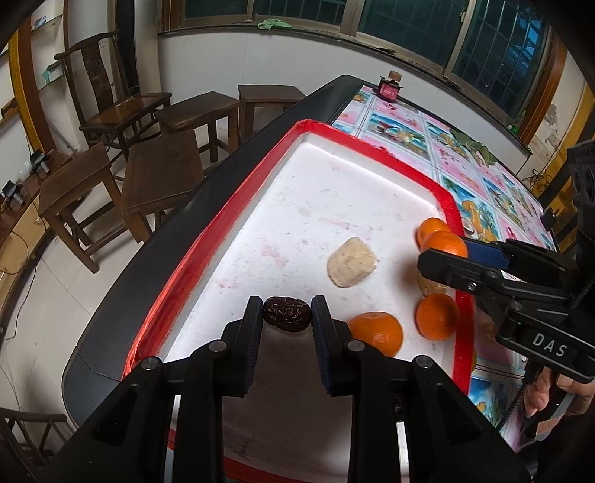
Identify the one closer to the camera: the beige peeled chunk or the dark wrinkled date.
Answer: The dark wrinkled date is in front.
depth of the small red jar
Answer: Estimated at 44.8 cm.
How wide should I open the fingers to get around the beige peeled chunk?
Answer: About 3.5 cm, judging by the image.
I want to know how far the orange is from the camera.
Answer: The orange sits about 11.9 cm away.
